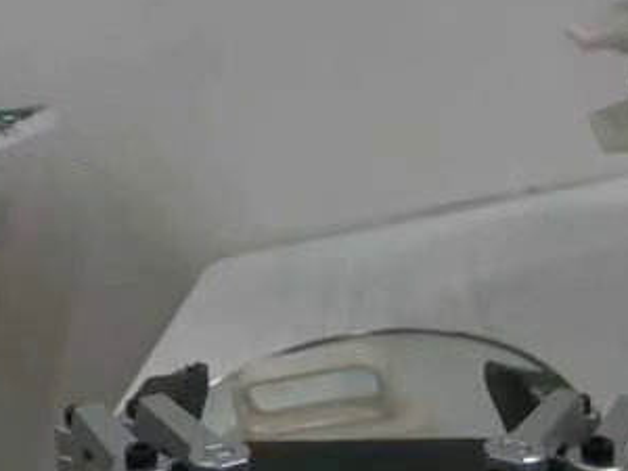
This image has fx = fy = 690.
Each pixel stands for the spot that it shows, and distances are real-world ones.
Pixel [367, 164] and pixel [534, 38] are 21 centimetres apart.
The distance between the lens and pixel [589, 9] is 67 centimetres.
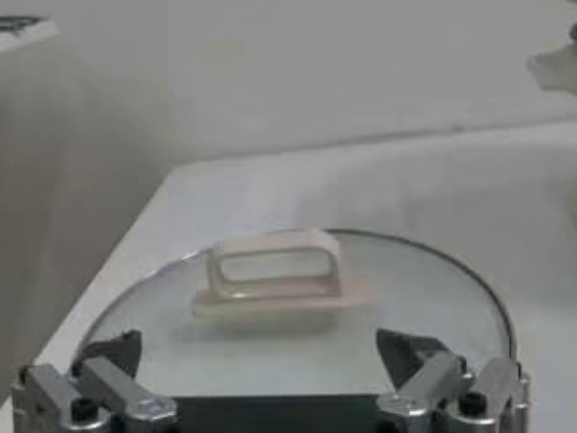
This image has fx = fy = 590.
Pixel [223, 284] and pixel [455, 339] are 15 centimetres apart.
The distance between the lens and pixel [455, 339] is 38 centimetres.
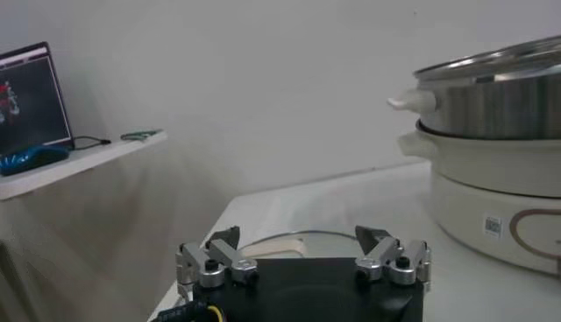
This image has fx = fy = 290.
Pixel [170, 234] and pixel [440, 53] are 84 centimetres apart.
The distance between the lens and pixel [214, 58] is 69 centimetres.
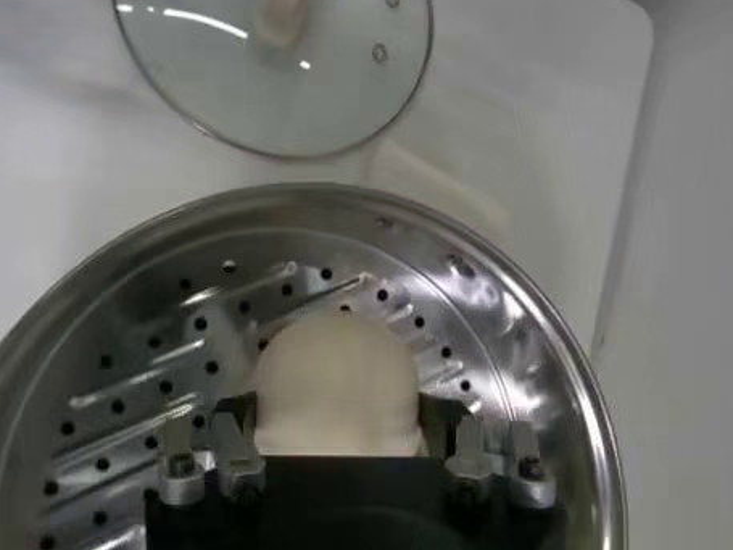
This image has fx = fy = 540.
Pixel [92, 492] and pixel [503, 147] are 46 centimetres apart.
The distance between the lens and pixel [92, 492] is 24 centimetres.
